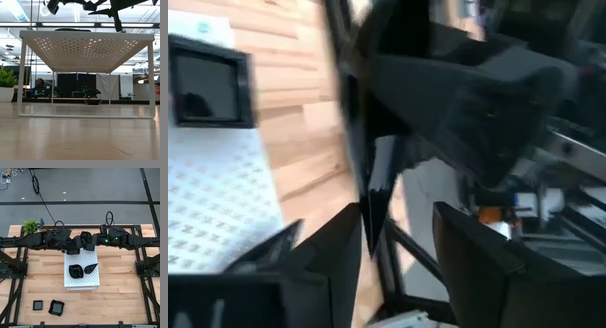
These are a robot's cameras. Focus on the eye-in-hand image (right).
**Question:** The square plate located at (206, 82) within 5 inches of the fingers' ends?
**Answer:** No

